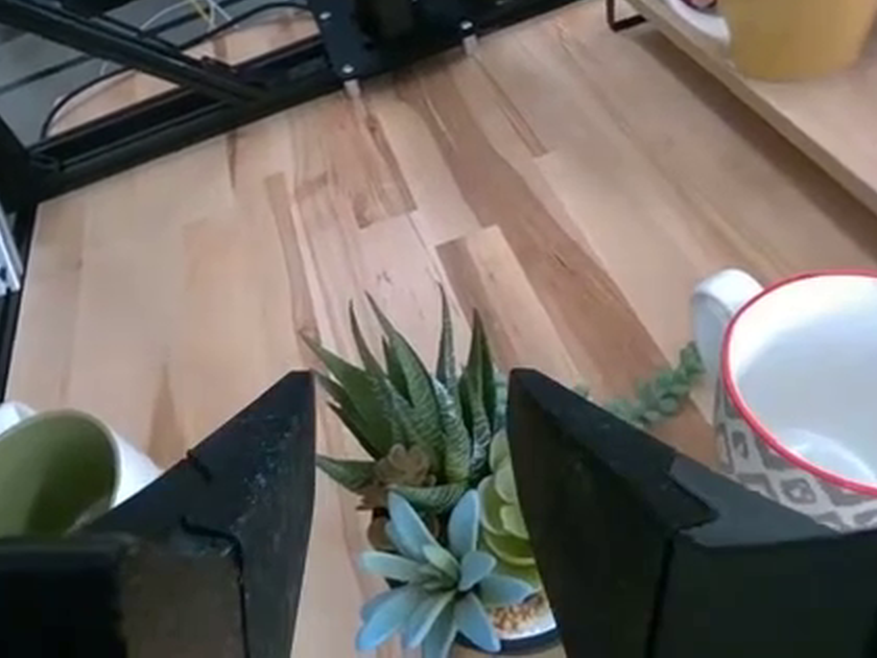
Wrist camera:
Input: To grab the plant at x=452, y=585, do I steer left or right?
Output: right
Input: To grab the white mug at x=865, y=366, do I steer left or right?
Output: right
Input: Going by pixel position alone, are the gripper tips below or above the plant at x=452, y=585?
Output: above
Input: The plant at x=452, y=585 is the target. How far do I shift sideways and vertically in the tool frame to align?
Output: right: 0.023 meters; down: 0.121 meters
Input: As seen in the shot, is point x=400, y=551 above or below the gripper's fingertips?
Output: below
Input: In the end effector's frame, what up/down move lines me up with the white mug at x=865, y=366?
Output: down: 0.061 meters
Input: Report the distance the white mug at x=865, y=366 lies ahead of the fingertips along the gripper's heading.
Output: approximately 0.128 meters
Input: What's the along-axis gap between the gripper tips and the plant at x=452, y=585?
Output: approximately 0.083 meters
